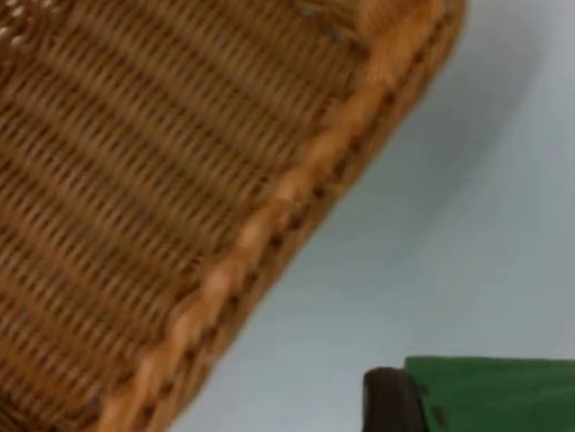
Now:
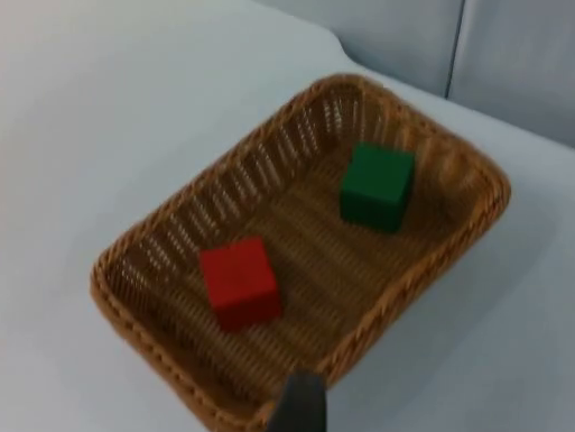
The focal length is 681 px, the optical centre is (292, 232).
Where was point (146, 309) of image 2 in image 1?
out of view
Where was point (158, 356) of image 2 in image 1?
out of view
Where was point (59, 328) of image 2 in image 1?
out of view
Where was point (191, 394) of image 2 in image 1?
out of view
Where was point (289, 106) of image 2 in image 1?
out of view
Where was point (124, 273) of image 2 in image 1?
out of view
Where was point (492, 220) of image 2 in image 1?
[435, 66]
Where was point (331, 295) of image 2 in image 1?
[165, 216]
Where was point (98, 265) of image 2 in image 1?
out of view
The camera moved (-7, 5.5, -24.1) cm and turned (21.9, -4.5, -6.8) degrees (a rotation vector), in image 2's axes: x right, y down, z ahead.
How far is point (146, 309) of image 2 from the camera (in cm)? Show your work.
Same point in image 1: out of view, so can't triangulate
Depth ≈ 53.6 cm
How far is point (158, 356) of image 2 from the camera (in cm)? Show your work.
Same point in image 1: out of view, so can't triangulate
Depth ≈ 46.9 cm
